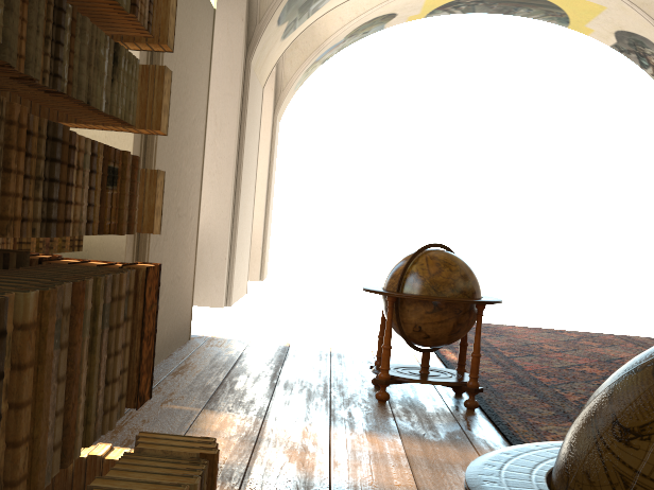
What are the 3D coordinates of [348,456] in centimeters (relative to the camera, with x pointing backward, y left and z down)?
(-622, -14, 141)

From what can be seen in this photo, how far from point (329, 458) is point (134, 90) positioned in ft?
10.9

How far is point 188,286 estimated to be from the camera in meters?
11.0

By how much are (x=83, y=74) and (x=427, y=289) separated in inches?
224

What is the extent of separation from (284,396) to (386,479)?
2.57 m

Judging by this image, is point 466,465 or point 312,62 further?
point 312,62

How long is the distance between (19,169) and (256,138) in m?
16.4

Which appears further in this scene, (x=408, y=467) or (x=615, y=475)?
(x=408, y=467)

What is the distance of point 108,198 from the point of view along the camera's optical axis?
3120 millimetres

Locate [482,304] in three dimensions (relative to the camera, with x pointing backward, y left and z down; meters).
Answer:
(-8.26, -1.35, 0.53)

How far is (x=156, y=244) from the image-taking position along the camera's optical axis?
872 cm

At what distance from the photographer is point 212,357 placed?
1005cm

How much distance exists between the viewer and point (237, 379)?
8837 millimetres

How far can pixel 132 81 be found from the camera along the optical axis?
3539 mm

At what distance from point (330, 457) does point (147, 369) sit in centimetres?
255

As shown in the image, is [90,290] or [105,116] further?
[105,116]

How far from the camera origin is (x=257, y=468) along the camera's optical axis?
568 centimetres

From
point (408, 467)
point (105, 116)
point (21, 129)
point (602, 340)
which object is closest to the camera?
point (21, 129)

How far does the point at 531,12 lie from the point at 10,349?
24121 millimetres

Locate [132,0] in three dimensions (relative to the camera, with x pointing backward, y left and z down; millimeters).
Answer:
(-3241, 669, -838)

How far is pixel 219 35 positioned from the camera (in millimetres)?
15633

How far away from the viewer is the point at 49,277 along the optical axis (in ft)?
9.83

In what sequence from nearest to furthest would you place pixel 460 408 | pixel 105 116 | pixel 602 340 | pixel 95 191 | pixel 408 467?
1. pixel 95 191
2. pixel 105 116
3. pixel 408 467
4. pixel 460 408
5. pixel 602 340
